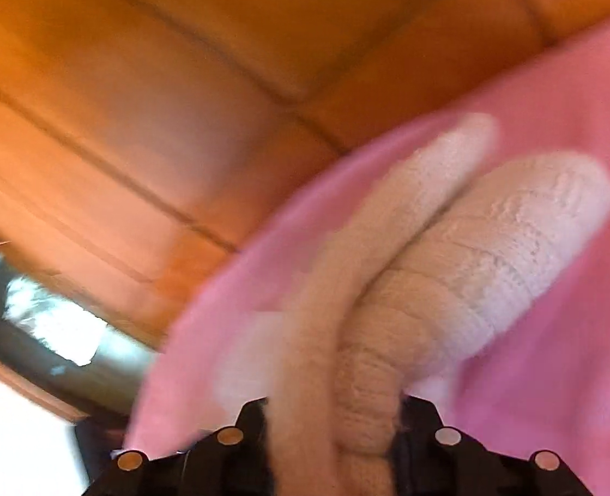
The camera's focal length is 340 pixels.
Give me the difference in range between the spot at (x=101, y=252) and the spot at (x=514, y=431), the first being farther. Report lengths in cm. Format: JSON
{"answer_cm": 63.3}
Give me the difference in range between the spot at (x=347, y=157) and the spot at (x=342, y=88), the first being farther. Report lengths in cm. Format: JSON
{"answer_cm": 8.8}
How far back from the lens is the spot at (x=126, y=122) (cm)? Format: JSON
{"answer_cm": 50.7}
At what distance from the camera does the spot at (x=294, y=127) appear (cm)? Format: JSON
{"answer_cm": 49.6}
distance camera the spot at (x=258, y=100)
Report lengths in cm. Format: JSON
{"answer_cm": 46.8}
